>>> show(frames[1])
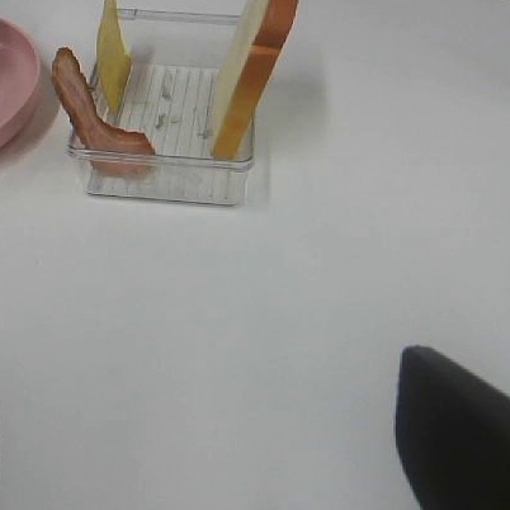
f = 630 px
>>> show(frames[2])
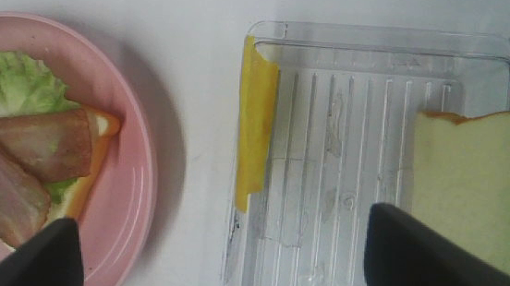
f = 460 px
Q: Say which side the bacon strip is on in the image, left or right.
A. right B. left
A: B
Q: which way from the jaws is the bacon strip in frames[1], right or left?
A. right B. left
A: B
